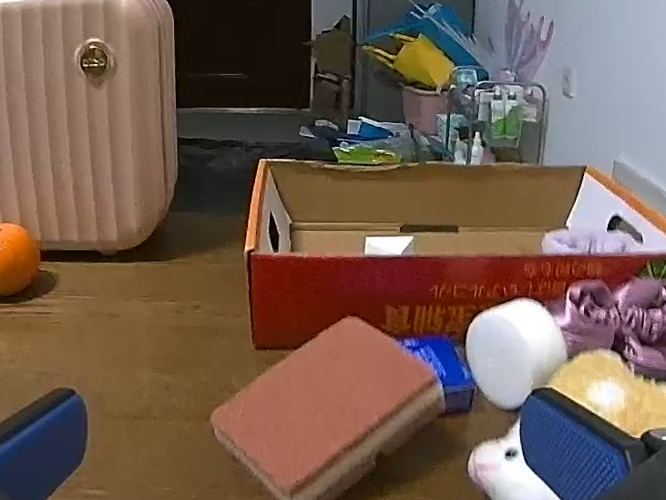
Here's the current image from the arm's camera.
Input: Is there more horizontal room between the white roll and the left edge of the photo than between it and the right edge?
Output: Yes.
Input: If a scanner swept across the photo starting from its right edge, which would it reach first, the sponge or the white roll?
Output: The white roll.
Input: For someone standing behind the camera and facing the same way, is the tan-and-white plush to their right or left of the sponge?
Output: Right.
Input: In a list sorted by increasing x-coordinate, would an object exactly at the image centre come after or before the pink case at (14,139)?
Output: After.
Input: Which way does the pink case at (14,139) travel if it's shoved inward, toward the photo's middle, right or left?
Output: Right.
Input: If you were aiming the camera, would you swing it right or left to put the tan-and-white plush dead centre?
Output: Right.
